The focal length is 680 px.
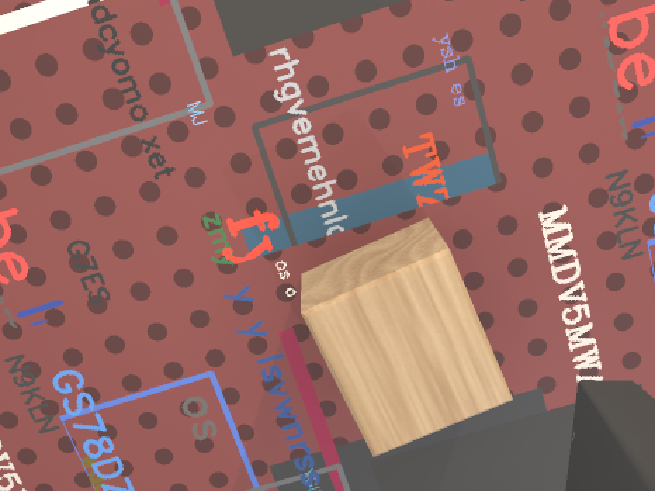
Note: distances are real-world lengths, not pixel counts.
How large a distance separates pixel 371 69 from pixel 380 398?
0.278ft

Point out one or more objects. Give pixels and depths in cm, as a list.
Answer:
- block (402, 338): 16.7 cm

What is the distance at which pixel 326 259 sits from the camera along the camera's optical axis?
19.3cm

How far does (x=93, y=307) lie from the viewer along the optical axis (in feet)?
0.641

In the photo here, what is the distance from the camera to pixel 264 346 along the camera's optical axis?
200mm

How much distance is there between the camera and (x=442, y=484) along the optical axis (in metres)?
0.216

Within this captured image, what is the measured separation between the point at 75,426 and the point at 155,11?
0.123 metres

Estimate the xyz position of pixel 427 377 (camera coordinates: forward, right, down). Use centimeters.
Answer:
(17.1, 2.5, 3.3)

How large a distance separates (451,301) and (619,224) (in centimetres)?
6.2

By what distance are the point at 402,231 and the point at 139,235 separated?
0.073 m

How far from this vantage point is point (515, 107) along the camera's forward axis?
0.598 feet

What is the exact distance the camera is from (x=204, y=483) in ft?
0.700

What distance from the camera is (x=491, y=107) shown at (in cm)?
18.2

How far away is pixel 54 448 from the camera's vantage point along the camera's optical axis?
208mm

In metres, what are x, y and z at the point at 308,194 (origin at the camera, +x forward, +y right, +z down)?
(0.188, -0.005, -0.014)
